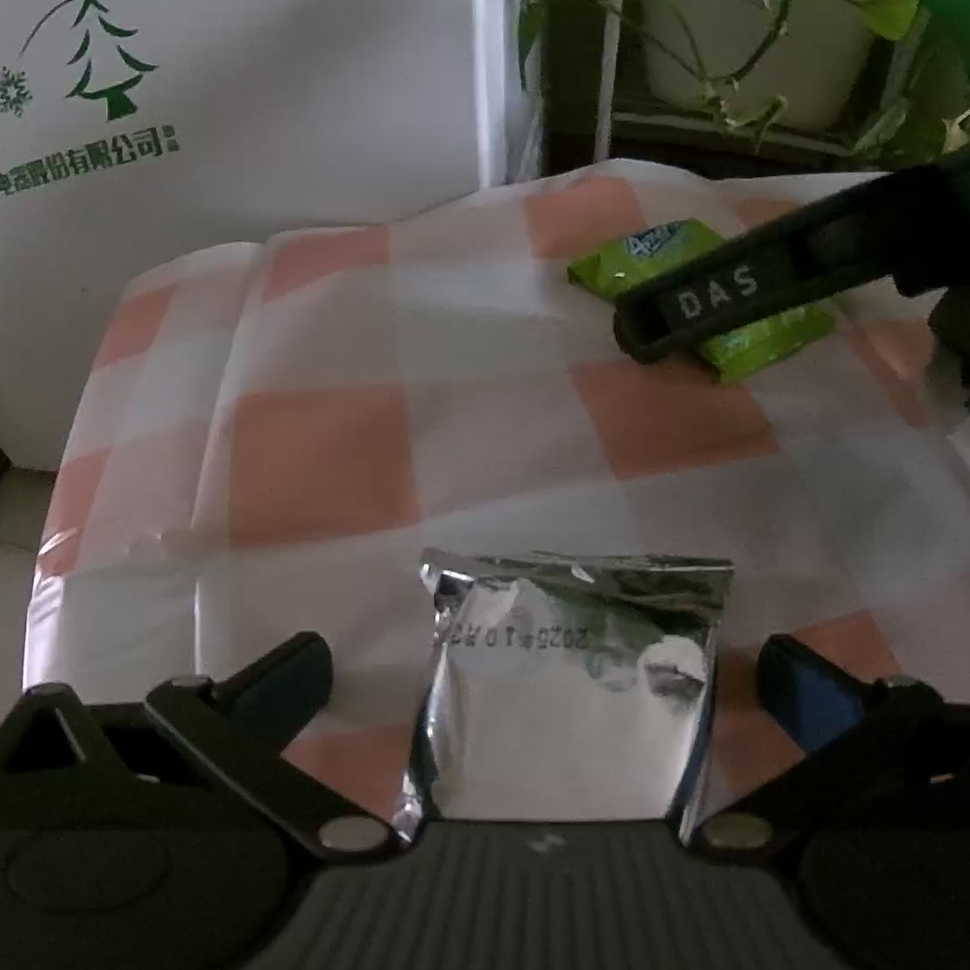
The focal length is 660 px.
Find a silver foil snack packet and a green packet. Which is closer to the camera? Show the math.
Silver foil snack packet: pixel (569, 699), depth ~ 12.1 cm
Green packet: pixel (633, 260), depth ~ 22.8 cm
Compare the depths: 12.1 < 22.8
Answer: silver foil snack packet
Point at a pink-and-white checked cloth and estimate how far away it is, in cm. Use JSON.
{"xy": [301, 410], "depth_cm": 19.1}
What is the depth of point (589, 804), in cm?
11.0
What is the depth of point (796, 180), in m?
0.312
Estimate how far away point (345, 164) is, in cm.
25.6
